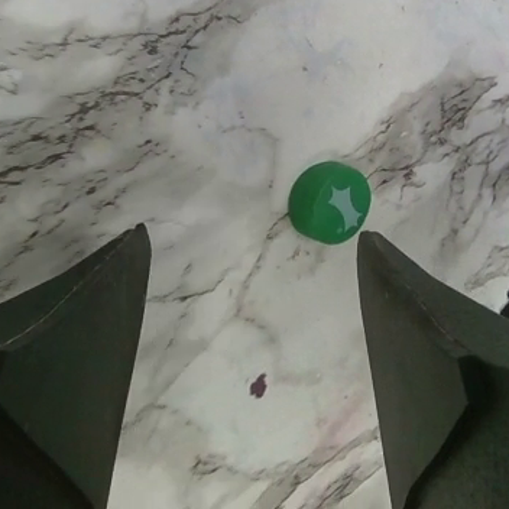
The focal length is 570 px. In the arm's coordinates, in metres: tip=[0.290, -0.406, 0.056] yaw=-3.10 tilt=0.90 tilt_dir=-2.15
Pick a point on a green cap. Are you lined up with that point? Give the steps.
Green cap: at (328, 197)
Going straight down, the gripper lands at: (180, 211)
Gap right in the image ≈ 0.051 m
Gap up in the image ≈ 0.000 m
Image right, in the arm's axes = (cos(yaw), sin(yaw)) = (cos(-3.10), sin(-3.10)) = (-0.999, -0.042)
Image up, in the arm's axes = (-sin(yaw), cos(yaw)) = (0.042, -0.999)
Move = gap right × image right + gap up × image up = 0.051 × (-0.999, -0.042) + 0.000 × (0.042, -0.999) = (-0.051, -0.002) m
Target = tip + move = (0.290, -0.406) + (-0.051, -0.002) = (0.239, -0.408) m
Length of the move = √((-0.051)² + (-0.002)²) = 0.051 m
Lined up (within 0.02 m)? 0.051 ≥ 0.02, so no
